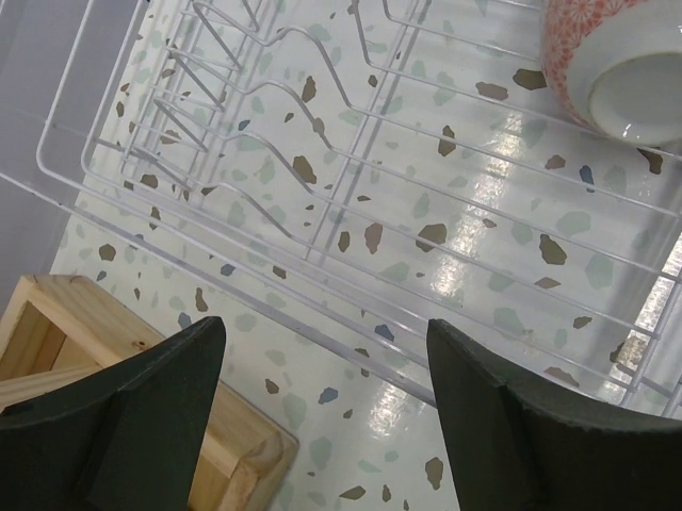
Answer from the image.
Okay, the spot at pixel (130, 400) versus the spot at pixel (503, 256): which one's closer to the camera?
=> The spot at pixel (130, 400).
Kindly provide the distance between the wooden tray @ (65, 330) and the spot at pixel (503, 256).
=> 0.300 m.
Which one is closer up, the wooden tray @ (65, 330) or the spot at pixel (636, 45)?
=> The spot at pixel (636, 45).
How far into the scene is the spot at pixel (407, 442), counting from the camera?
=> 0.263 m.
